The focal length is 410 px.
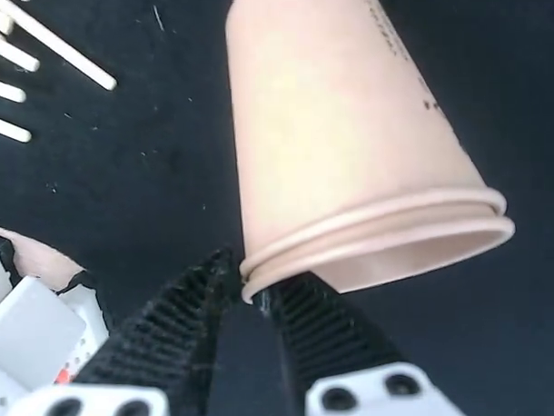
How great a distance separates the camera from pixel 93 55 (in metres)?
0.173

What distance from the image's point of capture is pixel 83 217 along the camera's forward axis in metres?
0.215

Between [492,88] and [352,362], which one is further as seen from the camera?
[492,88]

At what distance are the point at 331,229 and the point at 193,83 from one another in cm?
11.1

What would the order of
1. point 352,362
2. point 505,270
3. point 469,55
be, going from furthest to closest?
point 505,270, point 469,55, point 352,362

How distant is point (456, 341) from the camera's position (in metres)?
0.239

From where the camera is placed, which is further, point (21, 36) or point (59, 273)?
point (59, 273)

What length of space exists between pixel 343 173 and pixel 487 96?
0.108 metres

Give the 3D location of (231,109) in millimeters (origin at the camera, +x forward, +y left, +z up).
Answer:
(180, 20, 43)

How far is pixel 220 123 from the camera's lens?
18.5 centimetres

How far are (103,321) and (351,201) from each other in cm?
20.6

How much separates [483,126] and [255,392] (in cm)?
22.2

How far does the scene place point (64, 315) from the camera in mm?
202

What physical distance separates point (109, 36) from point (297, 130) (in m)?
0.108

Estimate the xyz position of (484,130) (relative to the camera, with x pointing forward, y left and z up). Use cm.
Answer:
(17.8, -9.0, 3.4)

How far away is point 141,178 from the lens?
201mm

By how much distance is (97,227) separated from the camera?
8.56 inches

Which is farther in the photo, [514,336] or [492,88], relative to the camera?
[514,336]

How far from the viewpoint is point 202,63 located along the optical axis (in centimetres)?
17.2

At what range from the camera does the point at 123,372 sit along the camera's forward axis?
84 mm

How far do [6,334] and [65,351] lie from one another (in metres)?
0.028

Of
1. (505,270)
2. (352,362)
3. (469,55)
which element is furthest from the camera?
(505,270)

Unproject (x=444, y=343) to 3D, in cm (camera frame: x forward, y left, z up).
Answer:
(24.1, -9.7, -7.8)
